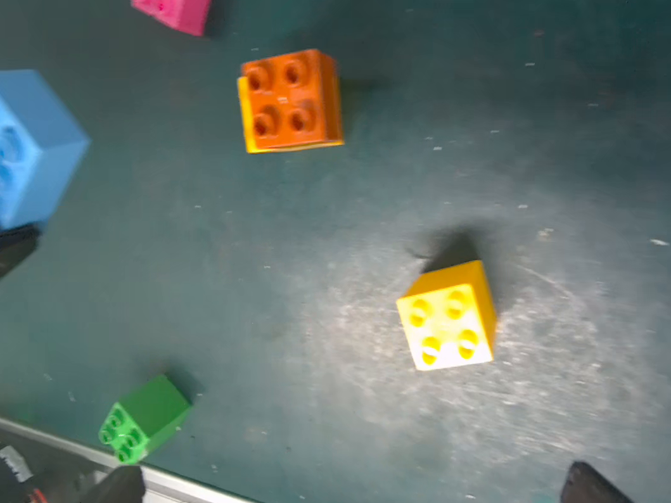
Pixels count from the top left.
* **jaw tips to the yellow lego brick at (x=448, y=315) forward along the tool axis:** 8 cm
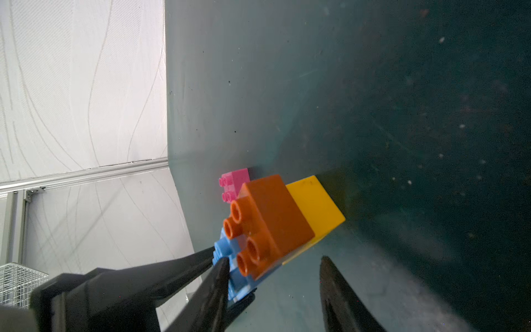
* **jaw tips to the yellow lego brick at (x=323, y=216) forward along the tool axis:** 2 cm
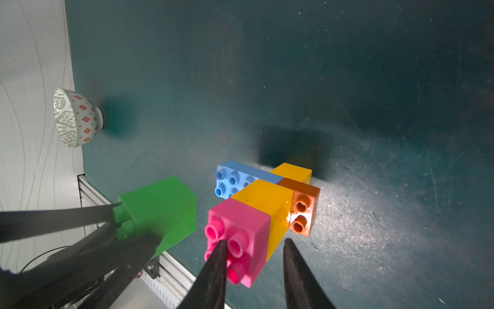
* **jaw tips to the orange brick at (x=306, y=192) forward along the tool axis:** 4 cm
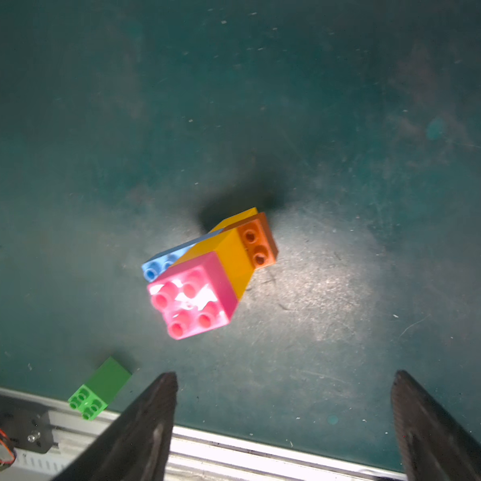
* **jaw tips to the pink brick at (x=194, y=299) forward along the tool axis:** 4 cm
